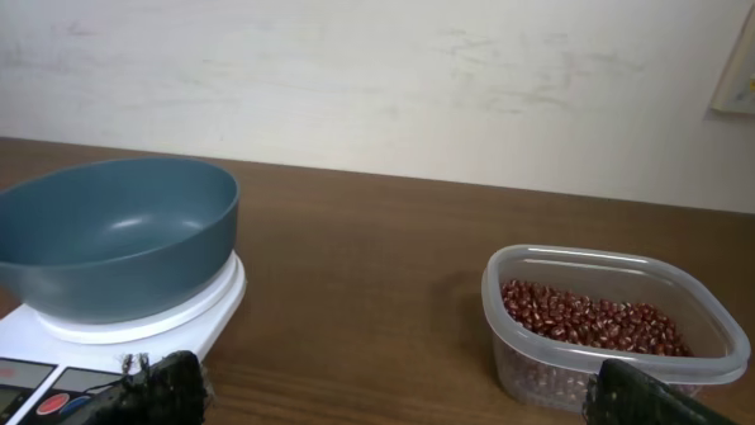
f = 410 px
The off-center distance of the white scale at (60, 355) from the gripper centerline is 9.1in to the left.
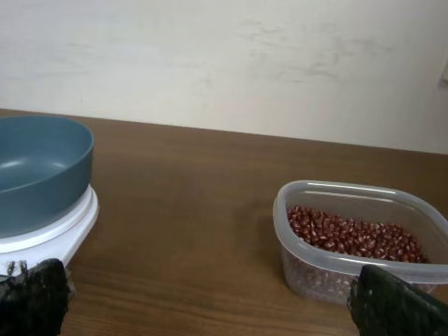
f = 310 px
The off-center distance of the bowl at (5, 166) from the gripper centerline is 10.0in to the left.
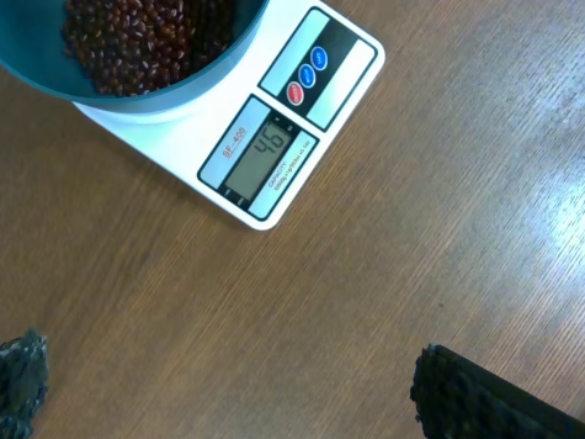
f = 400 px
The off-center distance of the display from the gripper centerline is 1.0in to the right.
